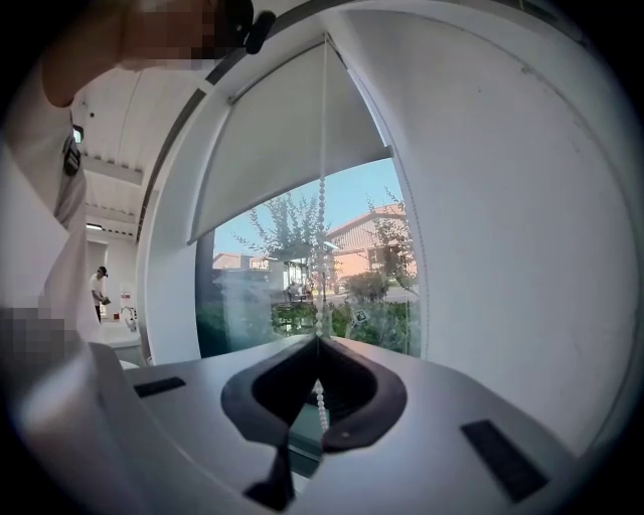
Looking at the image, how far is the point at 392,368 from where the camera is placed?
0.06 m

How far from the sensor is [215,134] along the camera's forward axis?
618 mm

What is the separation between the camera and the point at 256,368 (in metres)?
0.06

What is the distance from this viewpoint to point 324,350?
0.09m
